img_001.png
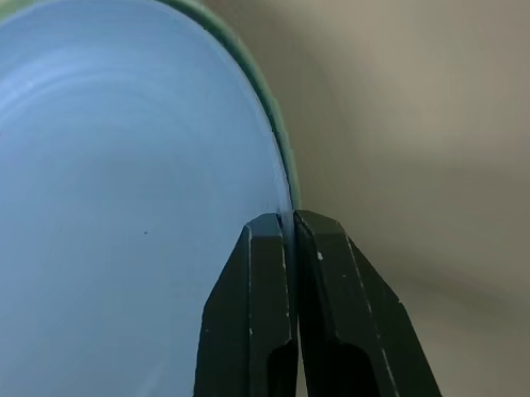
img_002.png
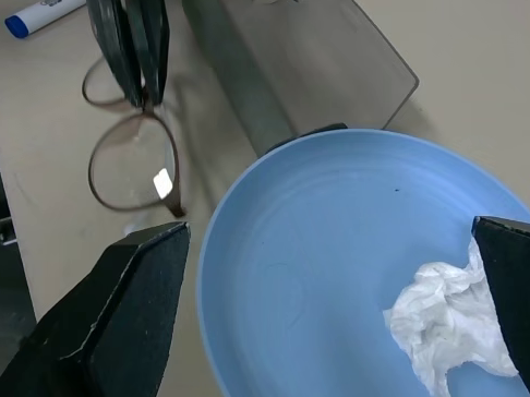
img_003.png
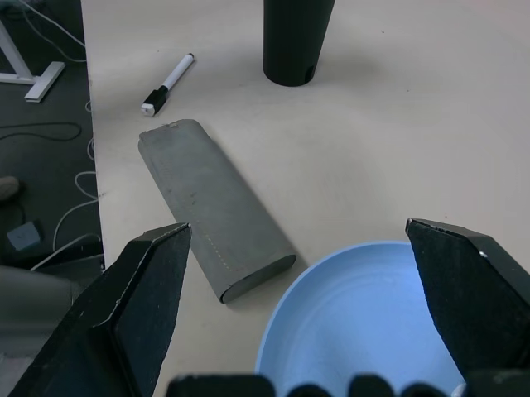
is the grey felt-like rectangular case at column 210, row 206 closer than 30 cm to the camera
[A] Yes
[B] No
A
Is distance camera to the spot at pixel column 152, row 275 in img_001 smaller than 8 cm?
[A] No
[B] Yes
A
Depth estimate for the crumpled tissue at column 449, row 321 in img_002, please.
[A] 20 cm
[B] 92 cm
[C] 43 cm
A
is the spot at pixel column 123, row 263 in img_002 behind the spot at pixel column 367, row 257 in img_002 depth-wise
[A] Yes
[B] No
B
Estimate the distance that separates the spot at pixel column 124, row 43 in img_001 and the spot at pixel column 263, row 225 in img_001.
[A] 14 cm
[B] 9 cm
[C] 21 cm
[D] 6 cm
B
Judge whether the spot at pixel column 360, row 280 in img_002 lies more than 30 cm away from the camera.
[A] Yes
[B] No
B
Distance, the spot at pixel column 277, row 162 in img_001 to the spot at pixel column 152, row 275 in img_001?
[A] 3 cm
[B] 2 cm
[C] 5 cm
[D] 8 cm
C
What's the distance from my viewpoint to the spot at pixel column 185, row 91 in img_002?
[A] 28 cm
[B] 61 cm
A
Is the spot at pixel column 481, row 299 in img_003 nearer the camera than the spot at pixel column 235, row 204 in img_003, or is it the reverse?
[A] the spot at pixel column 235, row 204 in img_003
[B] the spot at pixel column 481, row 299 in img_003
B
